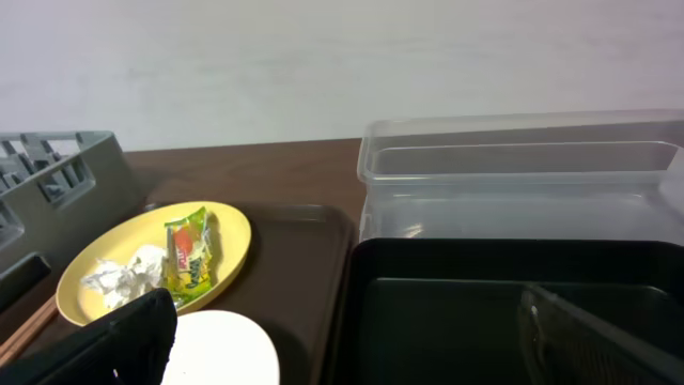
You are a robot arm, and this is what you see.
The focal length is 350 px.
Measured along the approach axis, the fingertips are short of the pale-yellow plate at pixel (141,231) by 10.9 in.
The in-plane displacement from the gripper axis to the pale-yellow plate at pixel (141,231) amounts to 9.3 in to the left and 5.6 in down.
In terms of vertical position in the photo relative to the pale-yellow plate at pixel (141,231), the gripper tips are further down.
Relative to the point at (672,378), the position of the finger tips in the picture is higher.
